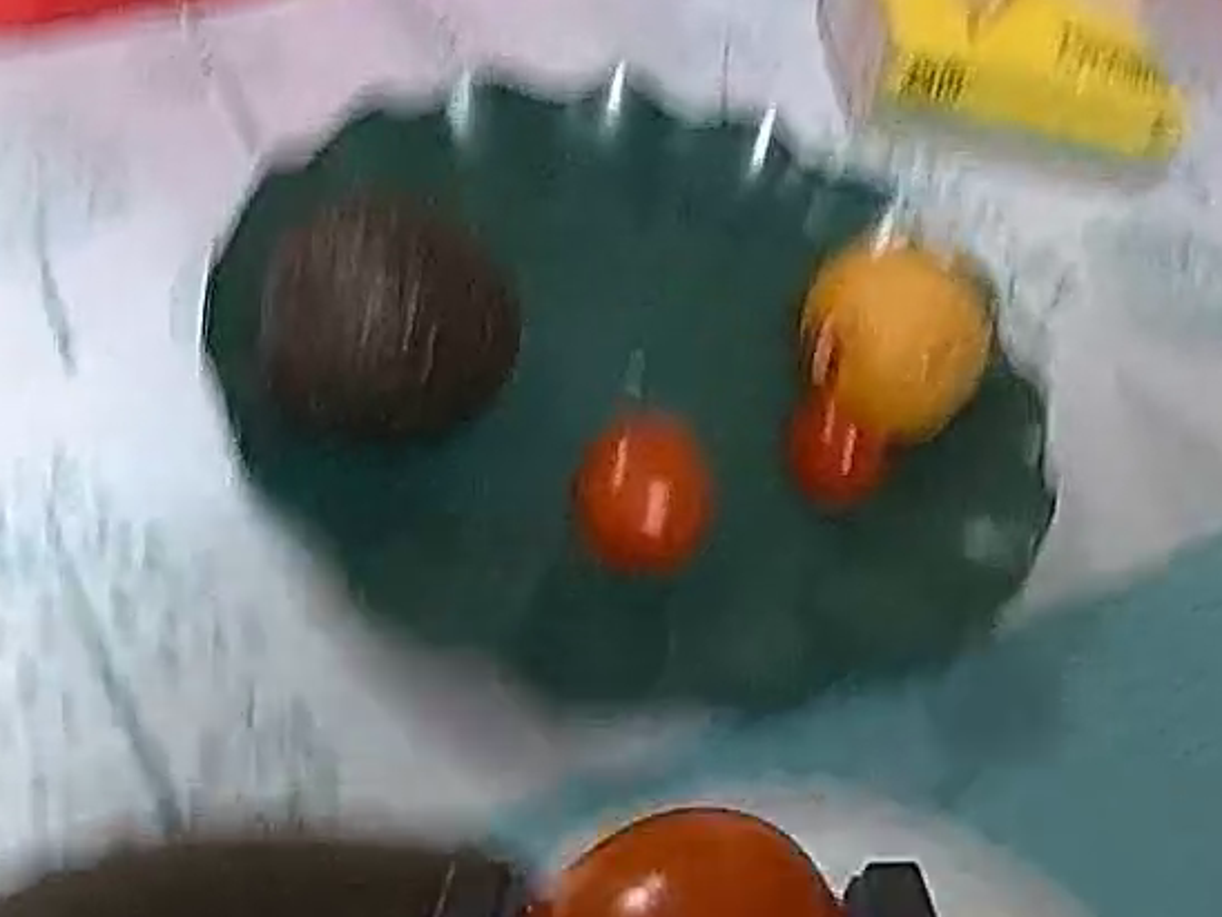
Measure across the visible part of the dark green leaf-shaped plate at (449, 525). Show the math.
Physical size ≈ 23.7 cm
Opposite edges: (227, 227), (1031, 566)
Size in the image = sqrt((1031 - 227)^2 + (566 - 227)^2) = 873 px
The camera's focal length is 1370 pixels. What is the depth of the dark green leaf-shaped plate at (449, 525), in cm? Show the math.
Distance from the camera = focal length * physical size / size in the image = 1370 * 23.7 / 873 = 37.2 cm
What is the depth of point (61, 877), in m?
0.234
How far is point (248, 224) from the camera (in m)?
0.356
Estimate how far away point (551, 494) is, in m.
0.355
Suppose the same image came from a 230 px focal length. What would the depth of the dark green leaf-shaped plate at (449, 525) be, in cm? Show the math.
Distance from the camera = focal length * physical size / size in the image = 230 * 23.7 / 873 = 6.2 cm
